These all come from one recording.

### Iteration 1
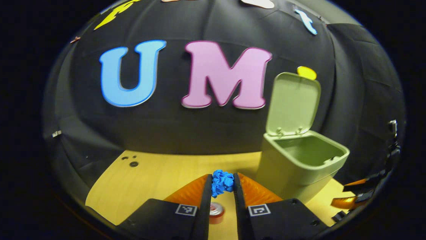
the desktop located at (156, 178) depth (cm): 43.0

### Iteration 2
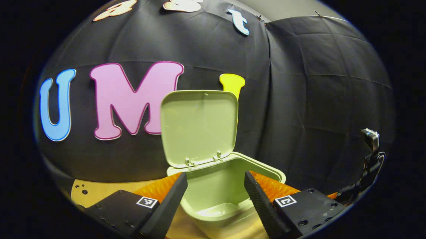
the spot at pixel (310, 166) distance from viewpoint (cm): 58.0
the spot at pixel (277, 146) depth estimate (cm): 55.2
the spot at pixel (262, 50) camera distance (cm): 52.5

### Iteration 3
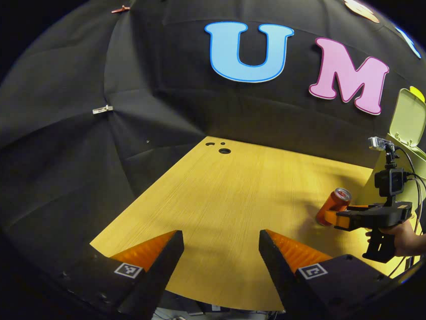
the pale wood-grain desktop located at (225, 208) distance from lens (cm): 41.2
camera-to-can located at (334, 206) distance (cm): 29.9
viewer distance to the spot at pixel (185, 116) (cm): 72.5
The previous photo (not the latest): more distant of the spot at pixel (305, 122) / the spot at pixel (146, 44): spot at pixel (305, 122)
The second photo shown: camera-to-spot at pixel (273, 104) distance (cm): 53.6
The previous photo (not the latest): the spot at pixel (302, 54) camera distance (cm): 52.8
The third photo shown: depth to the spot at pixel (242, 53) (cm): 47.0
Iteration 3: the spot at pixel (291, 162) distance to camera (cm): 63.6
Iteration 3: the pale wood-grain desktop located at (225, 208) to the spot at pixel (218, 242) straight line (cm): 11.6
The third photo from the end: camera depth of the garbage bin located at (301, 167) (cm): 14.8
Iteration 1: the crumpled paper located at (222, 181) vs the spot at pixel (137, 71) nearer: crumpled paper located at (222, 181)
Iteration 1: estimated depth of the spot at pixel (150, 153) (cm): 59.7
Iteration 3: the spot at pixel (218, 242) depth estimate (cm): 31.4
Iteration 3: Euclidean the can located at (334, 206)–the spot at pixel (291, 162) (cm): 35.9
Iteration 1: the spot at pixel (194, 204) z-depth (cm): 7.0
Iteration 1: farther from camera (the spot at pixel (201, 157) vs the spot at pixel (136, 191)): spot at pixel (201, 157)
